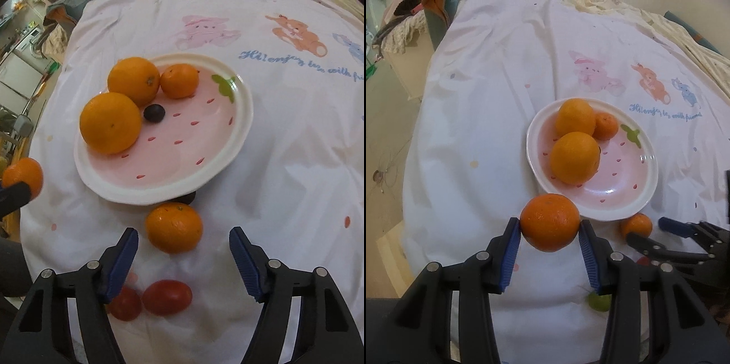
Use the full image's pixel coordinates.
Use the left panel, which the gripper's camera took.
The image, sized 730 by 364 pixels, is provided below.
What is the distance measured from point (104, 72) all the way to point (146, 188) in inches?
8.63

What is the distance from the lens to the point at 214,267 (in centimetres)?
11.7

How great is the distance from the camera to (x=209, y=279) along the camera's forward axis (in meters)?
0.114

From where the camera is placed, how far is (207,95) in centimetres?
17.5

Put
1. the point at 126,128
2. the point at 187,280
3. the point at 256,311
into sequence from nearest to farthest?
the point at 256,311 → the point at 187,280 → the point at 126,128

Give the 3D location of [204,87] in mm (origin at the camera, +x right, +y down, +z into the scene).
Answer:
(25, -109, 177)

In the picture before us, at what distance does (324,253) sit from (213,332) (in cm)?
10.7

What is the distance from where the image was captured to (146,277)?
12.8cm

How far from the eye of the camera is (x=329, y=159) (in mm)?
119

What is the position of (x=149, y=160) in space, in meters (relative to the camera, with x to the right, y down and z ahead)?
(-0.033, -0.021, 0.169)

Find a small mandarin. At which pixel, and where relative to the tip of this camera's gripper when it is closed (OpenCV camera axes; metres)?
[180,80], offset (-0.005, -0.147, 0.032)

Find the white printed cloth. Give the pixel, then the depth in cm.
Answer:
(317,174), 11.9 cm

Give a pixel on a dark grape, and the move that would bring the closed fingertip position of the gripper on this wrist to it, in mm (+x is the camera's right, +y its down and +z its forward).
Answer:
(154, 113), offset (-32, -114, 45)

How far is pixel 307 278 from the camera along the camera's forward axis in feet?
0.196

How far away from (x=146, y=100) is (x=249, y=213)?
0.157 meters

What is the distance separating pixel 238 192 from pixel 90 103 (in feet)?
0.526

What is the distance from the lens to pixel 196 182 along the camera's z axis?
4.90 inches

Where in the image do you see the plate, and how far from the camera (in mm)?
(235, 151), 123 mm

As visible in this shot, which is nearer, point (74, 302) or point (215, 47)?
point (74, 302)

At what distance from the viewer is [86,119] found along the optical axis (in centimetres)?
13.8

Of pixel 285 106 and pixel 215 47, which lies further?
pixel 215 47
